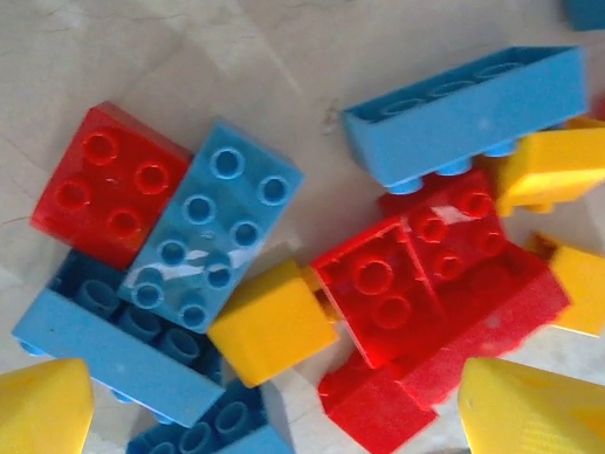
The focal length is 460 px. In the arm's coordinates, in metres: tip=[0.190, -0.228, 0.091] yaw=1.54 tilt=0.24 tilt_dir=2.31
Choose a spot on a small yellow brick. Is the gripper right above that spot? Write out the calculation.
Small yellow brick: pixel (273, 320)
Spot straight below the gripper: (244, 272)
Gap right in the image ≈ 0.010 m
Gap up in the image ≈ -0.022 m
Image right, in the arm's axes = (cos(yaw), sin(yaw)) = (cos(1.54), sin(1.54)) = (0.031, 1.000)
Image up, in the arm's axes = (-sin(yaw), cos(yaw)) = (-1.000, 0.031)
Move = gap right × image right + gap up × image up = 0.010 × (0.031, 1.000) + (-0.022) × (-1.000, 0.031) = (0.022, 0.009) m
New position = tip + move = (0.190, -0.228) + (0.022, 0.009) = (0.212, -0.219) m
Length of the move = √(0.022² + 0.009²) = 0.024 m
Lined up (within 0.02 m)? 0.024 ≥ 0.02, so no
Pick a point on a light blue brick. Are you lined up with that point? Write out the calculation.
Light blue brick: pixel (211, 226)
Spot straight below the gripper: (244, 272)
Gap right in the image ≈ -0.009 m
Gap up in the image ≈ 0.016 m
Image right, in the arm's axes = (cos(yaw), sin(yaw)) = (cos(1.54), sin(1.54)) = (0.031, 1.000)
Image up, in the arm's axes = (-sin(yaw), cos(yaw)) = (-1.000, 0.031)
Move = gap right × image right + gap up × image up = -0.009 × (0.031, 1.000) + 0.016 × (-1.000, 0.031) = (-0.016, -0.009) m
New position = tip + move = (0.190, -0.228) + (-0.016, -0.009) = (0.174, -0.237) m
Length of the move = √((-0.016)² + (-0.009)²) = 0.018 m
Lined up (within 0.02 m)? 0.018 < 0.02, so yes
